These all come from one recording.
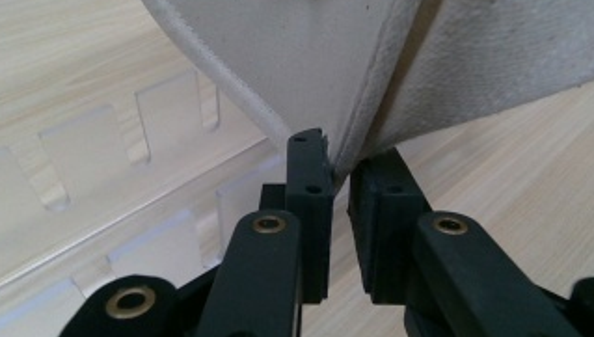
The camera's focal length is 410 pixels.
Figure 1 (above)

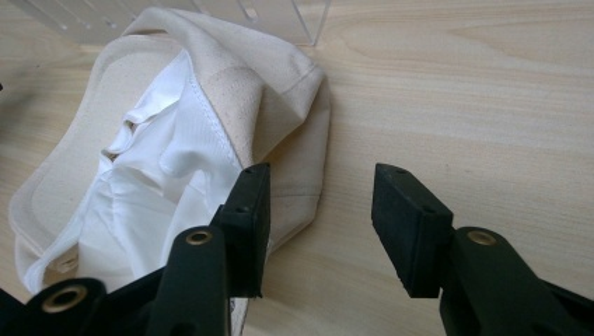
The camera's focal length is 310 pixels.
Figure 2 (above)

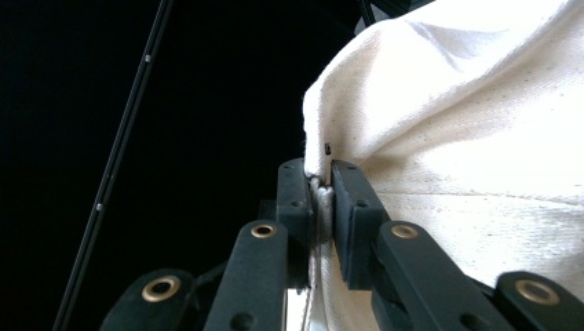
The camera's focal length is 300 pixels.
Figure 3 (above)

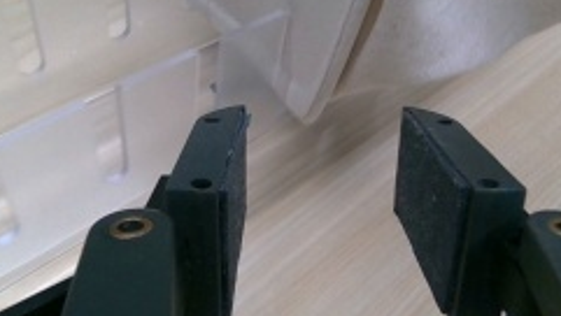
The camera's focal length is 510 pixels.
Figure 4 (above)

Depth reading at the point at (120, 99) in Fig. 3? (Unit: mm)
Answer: 971mm.
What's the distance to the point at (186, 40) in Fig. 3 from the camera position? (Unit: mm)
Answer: 1052mm.
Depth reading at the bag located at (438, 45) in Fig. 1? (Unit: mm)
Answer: 76mm.
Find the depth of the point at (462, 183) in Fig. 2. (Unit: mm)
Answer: 156mm.
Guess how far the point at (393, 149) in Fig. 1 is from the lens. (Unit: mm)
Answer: 104mm.
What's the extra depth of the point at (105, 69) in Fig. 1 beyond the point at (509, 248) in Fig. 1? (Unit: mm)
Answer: 80mm.
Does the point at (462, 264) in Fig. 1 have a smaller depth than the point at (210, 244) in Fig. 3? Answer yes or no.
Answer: Yes.
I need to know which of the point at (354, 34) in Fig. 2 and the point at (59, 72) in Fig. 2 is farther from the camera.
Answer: The point at (59, 72) in Fig. 2.
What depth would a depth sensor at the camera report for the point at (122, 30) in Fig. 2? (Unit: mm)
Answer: 278mm.
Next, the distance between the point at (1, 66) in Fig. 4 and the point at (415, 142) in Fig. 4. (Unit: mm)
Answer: 165mm.
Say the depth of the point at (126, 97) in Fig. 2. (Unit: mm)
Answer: 269mm.
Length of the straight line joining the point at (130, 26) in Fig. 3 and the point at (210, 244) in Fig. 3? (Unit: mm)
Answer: 813mm.
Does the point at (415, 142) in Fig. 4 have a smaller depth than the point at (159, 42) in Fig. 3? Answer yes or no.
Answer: Yes.
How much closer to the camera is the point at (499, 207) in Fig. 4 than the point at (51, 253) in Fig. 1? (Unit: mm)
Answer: 113mm.
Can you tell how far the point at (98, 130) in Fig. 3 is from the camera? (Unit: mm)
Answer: 950mm.
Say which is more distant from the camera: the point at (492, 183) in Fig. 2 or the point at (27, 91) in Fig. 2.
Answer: The point at (27, 91) in Fig. 2.
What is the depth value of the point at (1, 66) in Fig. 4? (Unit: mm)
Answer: 193mm.
